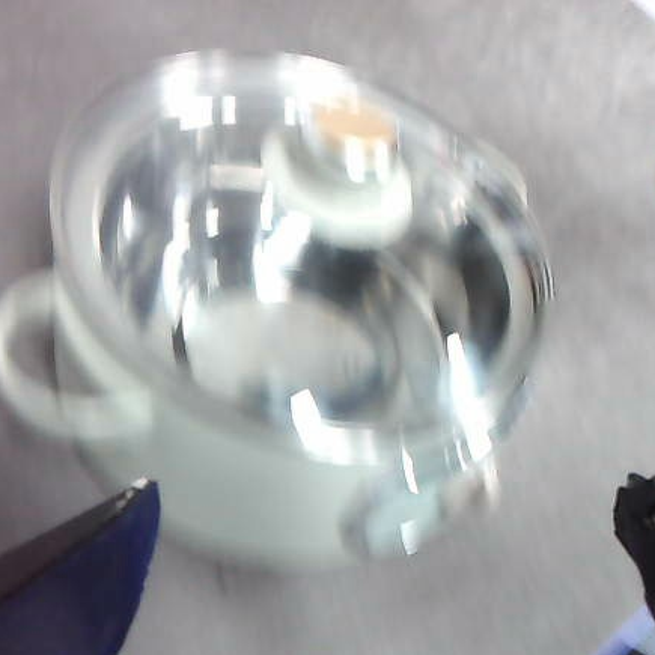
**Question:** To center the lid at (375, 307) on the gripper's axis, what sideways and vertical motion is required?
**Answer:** Left: 0.011 m; down: 0.054 m

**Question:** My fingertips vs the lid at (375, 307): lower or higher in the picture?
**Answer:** Lower

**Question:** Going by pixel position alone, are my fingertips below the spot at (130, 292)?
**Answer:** Yes

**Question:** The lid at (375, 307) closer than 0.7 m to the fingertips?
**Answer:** Yes

